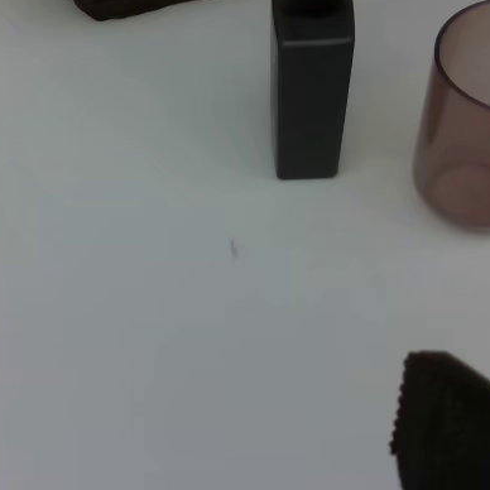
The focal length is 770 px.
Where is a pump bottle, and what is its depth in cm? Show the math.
Location: (315, 87)
Edges: (274, 32), (354, 32)
Span in the image = 354 - 274 = 80 px
Physical span ~ 3.5 cm
Distance = focal length * physical span / span in the image = 770 * 3.5 / 80 = 33.7 cm
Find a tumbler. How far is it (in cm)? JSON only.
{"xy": [485, 116], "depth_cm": 31.5}
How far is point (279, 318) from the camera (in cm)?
37.9
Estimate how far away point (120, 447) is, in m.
0.352
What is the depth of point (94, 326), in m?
0.388
